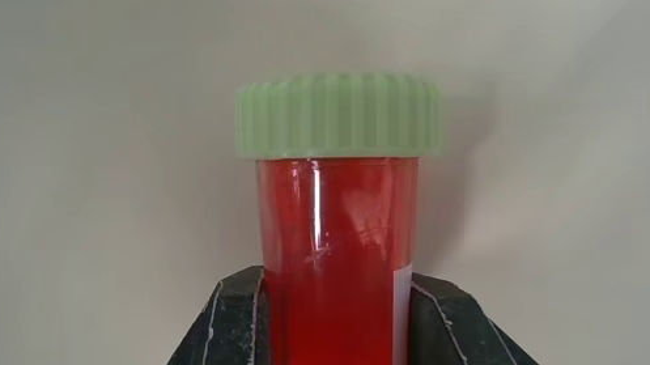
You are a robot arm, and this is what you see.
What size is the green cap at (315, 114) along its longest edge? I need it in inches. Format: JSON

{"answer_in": 1.2}

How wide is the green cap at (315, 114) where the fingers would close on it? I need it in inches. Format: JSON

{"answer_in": 0.5}

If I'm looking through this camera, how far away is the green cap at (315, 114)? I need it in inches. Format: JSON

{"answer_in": 2.9}

